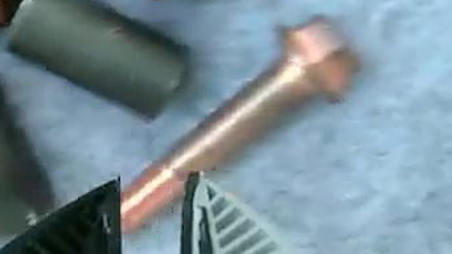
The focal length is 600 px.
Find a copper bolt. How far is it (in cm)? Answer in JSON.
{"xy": [317, 64], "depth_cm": 11.5}
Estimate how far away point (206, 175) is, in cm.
14.1
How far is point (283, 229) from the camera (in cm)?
14.5
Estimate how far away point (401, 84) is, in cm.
12.9
